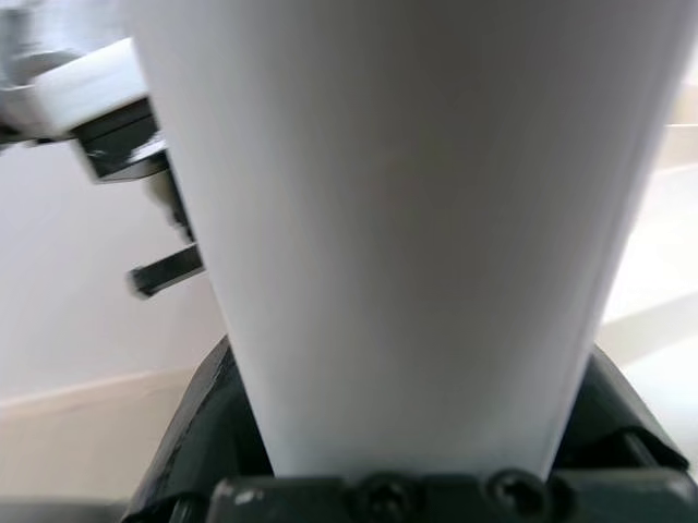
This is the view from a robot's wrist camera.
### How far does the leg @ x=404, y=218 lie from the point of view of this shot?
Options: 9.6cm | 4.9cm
4.9cm

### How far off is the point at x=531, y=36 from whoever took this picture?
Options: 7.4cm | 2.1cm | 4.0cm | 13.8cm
4.0cm

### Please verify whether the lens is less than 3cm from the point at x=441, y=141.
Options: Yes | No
No

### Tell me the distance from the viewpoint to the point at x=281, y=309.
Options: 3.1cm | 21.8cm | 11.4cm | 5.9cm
5.9cm

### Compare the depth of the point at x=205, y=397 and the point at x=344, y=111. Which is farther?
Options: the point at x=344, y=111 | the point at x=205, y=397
the point at x=205, y=397

